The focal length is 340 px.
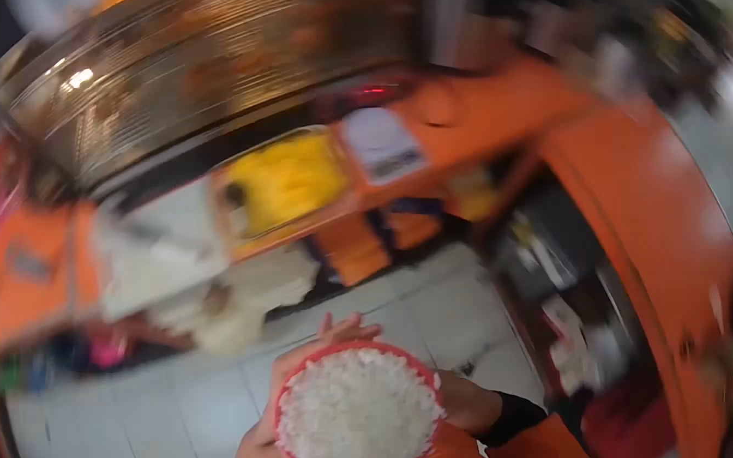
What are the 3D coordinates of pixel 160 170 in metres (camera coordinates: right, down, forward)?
(-0.499, -0.140, 0.692)

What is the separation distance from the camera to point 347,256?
1.138m

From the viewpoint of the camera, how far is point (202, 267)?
2.076 ft

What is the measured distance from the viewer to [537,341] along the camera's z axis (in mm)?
1269

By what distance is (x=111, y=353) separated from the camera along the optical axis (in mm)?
1120

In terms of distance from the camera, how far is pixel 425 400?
163 mm

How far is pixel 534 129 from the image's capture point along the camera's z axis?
795 mm

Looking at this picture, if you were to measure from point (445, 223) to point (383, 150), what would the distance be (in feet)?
2.128

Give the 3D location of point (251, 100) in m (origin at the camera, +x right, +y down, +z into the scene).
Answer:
(-0.257, -0.289, 0.683)

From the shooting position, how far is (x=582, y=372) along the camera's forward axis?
114.7 cm

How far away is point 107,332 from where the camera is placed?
1.077 meters

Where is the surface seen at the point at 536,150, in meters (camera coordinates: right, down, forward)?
(0.467, -0.205, 0.810)

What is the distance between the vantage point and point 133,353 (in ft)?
3.760
